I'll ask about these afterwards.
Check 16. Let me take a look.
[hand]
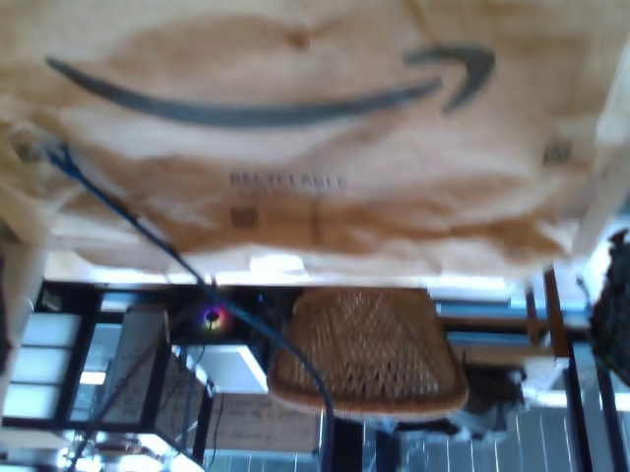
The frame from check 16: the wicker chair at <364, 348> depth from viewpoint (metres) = 1.51
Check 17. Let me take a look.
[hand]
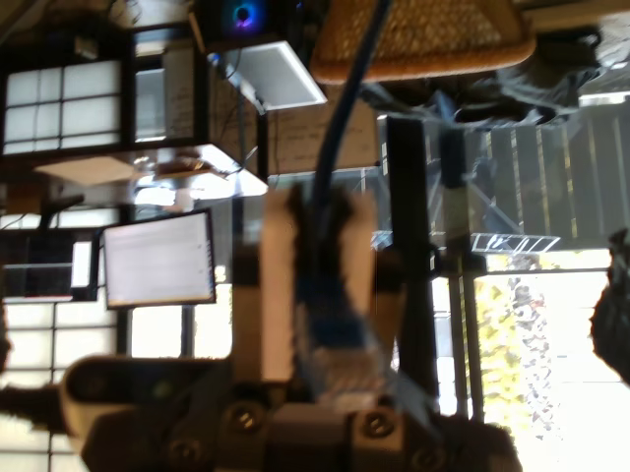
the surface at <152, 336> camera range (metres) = 2.81
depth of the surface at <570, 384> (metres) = 3.24
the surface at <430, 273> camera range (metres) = 2.55
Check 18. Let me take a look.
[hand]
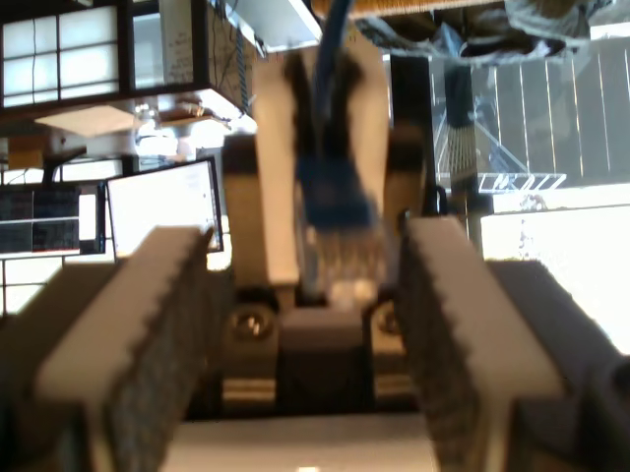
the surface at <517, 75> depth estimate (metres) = 3.03
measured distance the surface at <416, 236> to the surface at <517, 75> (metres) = 3.22
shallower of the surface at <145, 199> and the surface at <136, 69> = surface at <145, 199>
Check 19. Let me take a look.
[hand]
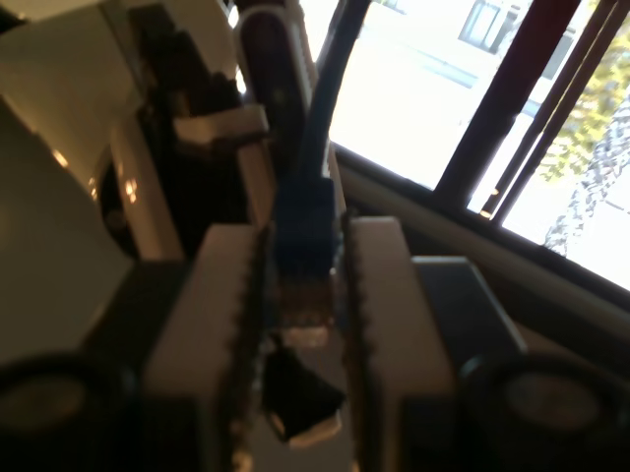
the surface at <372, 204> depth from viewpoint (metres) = 1.95
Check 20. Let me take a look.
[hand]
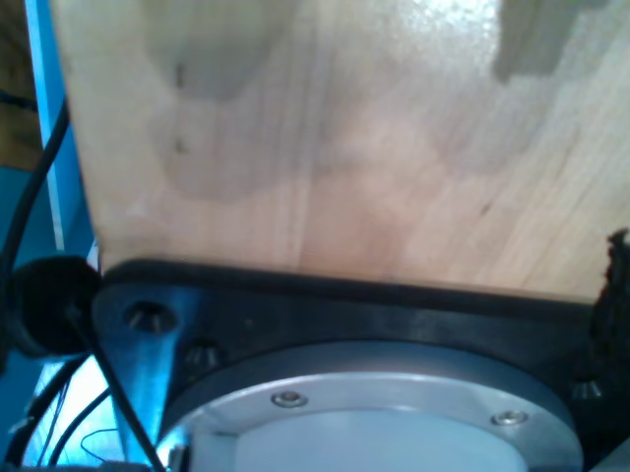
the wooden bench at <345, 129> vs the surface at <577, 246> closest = wooden bench at <345, 129>
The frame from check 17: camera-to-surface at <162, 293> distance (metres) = 2.12
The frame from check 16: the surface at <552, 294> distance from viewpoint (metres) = 2.08
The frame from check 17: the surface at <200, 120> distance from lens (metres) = 1.69
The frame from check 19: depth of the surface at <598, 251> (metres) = 2.26
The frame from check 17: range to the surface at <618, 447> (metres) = 3.21
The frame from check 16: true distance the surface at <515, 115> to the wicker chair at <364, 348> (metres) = 1.18
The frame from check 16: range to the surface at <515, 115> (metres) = 0.39
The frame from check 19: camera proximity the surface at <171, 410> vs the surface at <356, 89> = surface at <171, 410>
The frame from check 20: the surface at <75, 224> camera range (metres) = 1.13
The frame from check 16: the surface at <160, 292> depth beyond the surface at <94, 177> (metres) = 2.14
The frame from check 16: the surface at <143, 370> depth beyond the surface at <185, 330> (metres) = 0.66
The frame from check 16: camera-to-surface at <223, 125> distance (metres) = 0.42
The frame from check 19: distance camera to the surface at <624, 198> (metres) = 2.31
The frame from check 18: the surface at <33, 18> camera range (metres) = 2.60
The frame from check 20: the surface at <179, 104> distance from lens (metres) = 0.10
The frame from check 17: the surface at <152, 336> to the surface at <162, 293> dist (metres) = 0.77
